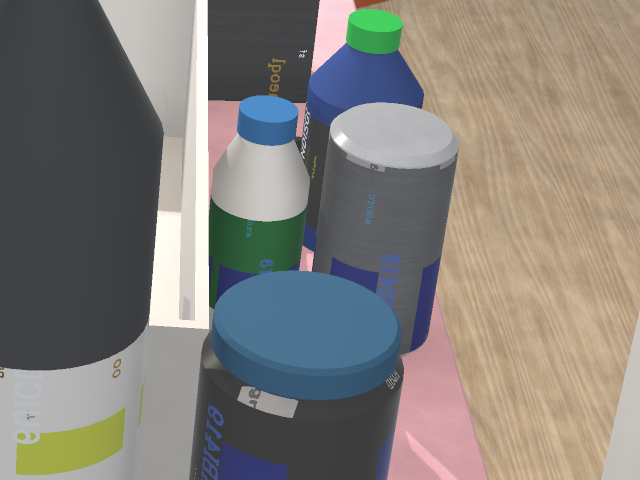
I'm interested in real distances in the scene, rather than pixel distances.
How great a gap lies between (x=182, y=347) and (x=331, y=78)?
0.968 feet

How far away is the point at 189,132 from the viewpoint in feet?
3.516

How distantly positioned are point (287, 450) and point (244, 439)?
0.018m

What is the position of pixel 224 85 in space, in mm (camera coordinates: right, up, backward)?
(-62, 100, -1258)

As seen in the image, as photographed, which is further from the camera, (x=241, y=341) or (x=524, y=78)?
(x=524, y=78)

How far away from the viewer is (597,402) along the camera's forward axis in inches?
83.96

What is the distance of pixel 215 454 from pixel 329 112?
0.341 metres

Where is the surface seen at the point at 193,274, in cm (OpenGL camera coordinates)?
(-5.6, -1.5, -86.7)

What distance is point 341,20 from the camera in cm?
139.6

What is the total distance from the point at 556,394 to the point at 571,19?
1053 mm

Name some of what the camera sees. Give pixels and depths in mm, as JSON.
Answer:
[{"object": "bottle", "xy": [257, 198], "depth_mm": 978}]

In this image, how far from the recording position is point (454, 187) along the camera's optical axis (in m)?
2.525

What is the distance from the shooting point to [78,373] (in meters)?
0.716

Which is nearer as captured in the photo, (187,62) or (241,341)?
(241,341)

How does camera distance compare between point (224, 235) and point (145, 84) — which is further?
point (145, 84)

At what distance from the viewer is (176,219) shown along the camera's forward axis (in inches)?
44.08

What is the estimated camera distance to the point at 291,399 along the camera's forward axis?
74.3 cm

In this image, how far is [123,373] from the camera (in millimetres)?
734
